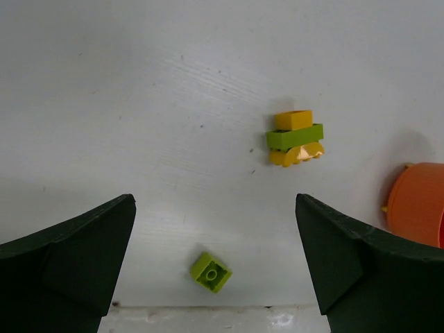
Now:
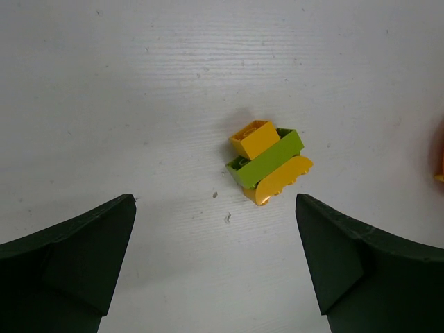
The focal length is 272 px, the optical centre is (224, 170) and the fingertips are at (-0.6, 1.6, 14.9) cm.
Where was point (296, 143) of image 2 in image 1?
[320, 133]
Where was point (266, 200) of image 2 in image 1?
[289, 164]
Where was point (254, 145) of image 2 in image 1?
[297, 121]
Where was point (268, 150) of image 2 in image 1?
[303, 129]
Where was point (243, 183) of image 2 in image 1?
[281, 145]
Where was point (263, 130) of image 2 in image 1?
[305, 114]
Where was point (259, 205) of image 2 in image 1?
[283, 165]
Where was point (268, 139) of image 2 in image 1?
[306, 122]
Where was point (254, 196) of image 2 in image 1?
[283, 158]
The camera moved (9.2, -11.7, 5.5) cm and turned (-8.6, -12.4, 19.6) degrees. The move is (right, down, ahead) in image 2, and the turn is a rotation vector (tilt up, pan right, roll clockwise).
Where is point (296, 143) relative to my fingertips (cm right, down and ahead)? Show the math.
In image 1: (320, 133)
Lens distortion: small
Corrected for the turn = (320, 133) rotated by (8.6, 12.4, -19.6) degrees = (369, 38)
Disparity in y = 38 - 143 = -105 px
Pixels from centre = 38 - 170 = -132 px
Depth = (focal length * move down - pixels from centre * move ahead) / disparity = (272 * (-11.7) - (-132) * 5.5) / (-105) = (-3182.4 - (-726)) / (-105) = -2456.4 / (-105) = 23.4 cm
Right of the camera = (x - centre x) * depth / focal length = (296 - 224) * 23.4 / 272 = 6.2 cm
Down from the camera = (y - centre y) * depth / focal length = (143 - 170) * 23.4 / 272 = -2.3 cm
From the fingertips = (right, down, depth) - fingertips = (6.2, -2.3, 23.4) - (-0.6, 1.6, 14.9) = (6.8, -3.9, 8.5) cm
Between the fingers? no
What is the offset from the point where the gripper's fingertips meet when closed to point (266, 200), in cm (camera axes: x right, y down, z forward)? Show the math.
In image 1: (289, 164)
Lens distortion: small
Corrected for the turn = (289, 164) rotated by (8.6, 12.4, -19.6) degrees = (343, 87)
Disparity in y = 87 - 200 = -113 px
Pixels from centre = 87 - 170 = -83 px
Depth = (focal length * move down - pixels from centre * move ahead) / disparity = (272 * (-11.7) - (-83) * 5.5) / (-113) = (-3182.4 - (-456.5)) / (-113) = -2725.9 / (-113) = 24.1 cm
Right of the camera = (x - centre x) * depth / focal length = (266 - 224) * 24.1 / 272 = 3.7 cm
Down from the camera = (y - centre y) * depth / focal length = (200 - 170) * 24.1 / 272 = 2.7 cm
From the fingertips = (right, down, depth) - fingertips = (3.7, 2.7, 24.1) - (-0.6, 1.6, 14.9) = (4.3, 1.1, 9.2) cm
Between the fingers? no
